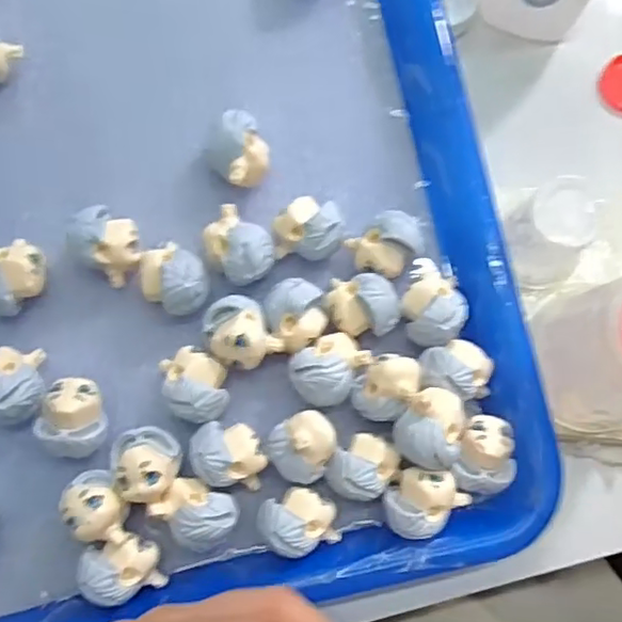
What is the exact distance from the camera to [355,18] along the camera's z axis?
0.29 metres

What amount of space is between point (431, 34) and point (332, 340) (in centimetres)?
13.0

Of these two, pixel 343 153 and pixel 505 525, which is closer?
pixel 505 525

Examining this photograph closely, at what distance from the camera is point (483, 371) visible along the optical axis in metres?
0.24

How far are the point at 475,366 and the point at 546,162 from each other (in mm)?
105

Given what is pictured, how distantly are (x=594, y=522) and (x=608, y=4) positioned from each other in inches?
8.96

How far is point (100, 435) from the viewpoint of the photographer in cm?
23.6

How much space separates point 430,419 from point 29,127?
0.666ft

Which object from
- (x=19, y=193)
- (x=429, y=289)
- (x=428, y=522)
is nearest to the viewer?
(x=428, y=522)

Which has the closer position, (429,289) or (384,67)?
(429,289)

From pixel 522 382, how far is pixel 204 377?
0.385 ft

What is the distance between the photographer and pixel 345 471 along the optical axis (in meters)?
0.22

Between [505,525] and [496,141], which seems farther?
[496,141]

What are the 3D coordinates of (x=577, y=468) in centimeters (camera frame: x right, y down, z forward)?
(11.0, 6.6, 25.8)

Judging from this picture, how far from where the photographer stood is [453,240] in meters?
0.26

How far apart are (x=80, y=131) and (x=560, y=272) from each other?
207 millimetres

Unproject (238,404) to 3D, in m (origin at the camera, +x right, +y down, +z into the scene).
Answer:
(-0.028, 0.038, 0.249)

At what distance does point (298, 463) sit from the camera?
0.23 m

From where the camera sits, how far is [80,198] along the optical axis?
0.892 feet

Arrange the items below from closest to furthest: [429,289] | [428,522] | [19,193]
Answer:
1. [428,522]
2. [429,289]
3. [19,193]

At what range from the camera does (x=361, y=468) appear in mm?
224

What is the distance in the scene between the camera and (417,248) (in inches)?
9.71

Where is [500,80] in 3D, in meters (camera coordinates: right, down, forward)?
(0.084, -0.100, 0.293)
